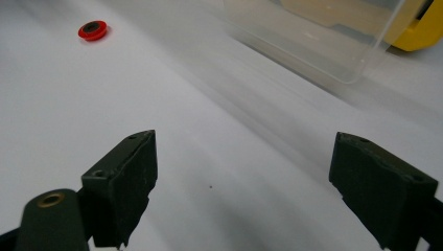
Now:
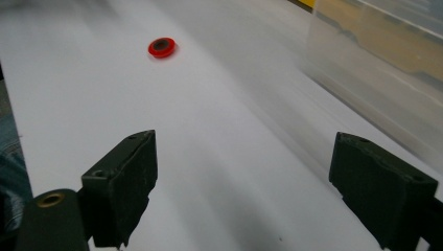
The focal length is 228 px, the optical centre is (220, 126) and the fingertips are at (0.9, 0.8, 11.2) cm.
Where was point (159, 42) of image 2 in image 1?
[89, 25]
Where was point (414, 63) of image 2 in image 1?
[328, 15]
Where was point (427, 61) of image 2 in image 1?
[338, 10]
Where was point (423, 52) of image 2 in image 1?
[332, 2]
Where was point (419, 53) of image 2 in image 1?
[329, 4]
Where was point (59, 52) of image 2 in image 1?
out of view
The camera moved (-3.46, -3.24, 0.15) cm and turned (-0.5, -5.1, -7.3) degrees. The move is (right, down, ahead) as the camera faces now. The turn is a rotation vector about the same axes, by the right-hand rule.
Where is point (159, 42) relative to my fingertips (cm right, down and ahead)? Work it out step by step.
In image 1: (89, 25)
Lens distortion: small
Without the rotation = (89, 25) rotated by (0.5, 5.1, 7.3) degrees = (127, 13)
Disparity in x = 127 - 159 = -32 px
Pixels from centre = 127 - 220 = -93 px
Depth = (focal length * move right - pixels from centre * move ahead) / disparity = (228 * (-3.46) - (-93) * 0.15) / (-32) = (-788.88 - (-13.95)) / (-32) = -774.93 / (-32) = 24.2 cm
Right of the camera: about -6.6 cm
Down from the camera: about -9.0 cm
From the fingertips = (right, down, depth) - fingertips = (-6.6, -9.0, 24.2) - (0.9, 0.8, 11.2) = (-7.5, -9.8, 13.0) cm
Would closing now pinch that exact spot? no
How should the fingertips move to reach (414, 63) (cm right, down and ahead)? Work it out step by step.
In image 1: (328, 15)
Lens distortion: small
Without the rotation = (328, 15) rotated by (0.5, 5.1, 7.3) degrees = (369, 24)
Disparity in x = 369 - 414 = -45 px
Pixels from centre = 369 - 220 = 149 px
Depth = (focal length * move right - pixels from centre * move ahead) / disparity = (228 * (-3.46) - 149 * 0.15) / (-45) = (-788.88 - 22.35) / (-45) = -811.23 / (-45) = 18.0 cm
Right of the camera: about 15.5 cm
Down from the camera: about -5.0 cm
From the fingertips = (right, down, depth) - fingertips = (15.5, -5.0, 18.0) - (0.9, 0.8, 11.2) = (14.6, -5.8, 6.8) cm
Would closing now pinch that exact spot? no
